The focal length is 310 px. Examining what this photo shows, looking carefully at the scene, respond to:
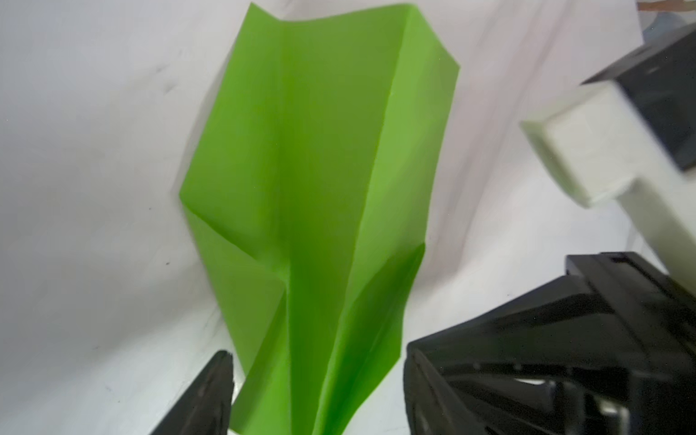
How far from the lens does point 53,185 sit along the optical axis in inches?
3.93

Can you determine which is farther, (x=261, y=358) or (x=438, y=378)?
(x=261, y=358)

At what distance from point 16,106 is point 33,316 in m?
0.07

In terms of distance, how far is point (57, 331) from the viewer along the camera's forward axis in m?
0.10

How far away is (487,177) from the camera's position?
23.4 cm

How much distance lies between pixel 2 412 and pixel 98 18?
135 mm

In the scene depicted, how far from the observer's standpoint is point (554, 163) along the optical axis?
0.10m

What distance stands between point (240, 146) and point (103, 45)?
6.2cm

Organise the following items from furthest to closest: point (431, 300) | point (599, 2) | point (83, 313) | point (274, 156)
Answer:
point (599, 2) → point (431, 300) → point (274, 156) → point (83, 313)

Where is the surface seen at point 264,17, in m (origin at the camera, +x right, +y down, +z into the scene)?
(-0.040, -0.090, 0.138)

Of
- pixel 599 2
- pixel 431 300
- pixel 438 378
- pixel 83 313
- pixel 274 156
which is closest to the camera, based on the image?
pixel 438 378

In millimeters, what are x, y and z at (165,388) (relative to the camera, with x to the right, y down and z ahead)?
(-76, 66, 124)

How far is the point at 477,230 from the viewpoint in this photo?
9.00 inches

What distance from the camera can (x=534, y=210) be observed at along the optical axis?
266mm

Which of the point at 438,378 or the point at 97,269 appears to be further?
the point at 97,269

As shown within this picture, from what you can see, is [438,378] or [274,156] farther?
[274,156]

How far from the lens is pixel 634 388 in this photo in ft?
0.34

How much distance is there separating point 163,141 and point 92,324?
7.1cm

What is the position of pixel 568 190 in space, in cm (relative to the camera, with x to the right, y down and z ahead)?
(6.8, -0.8, 10.2)

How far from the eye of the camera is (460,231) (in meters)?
0.22

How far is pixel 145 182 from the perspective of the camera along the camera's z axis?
11.6cm

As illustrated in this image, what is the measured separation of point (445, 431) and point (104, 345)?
12.1 centimetres

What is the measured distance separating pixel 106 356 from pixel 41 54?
0.11 meters
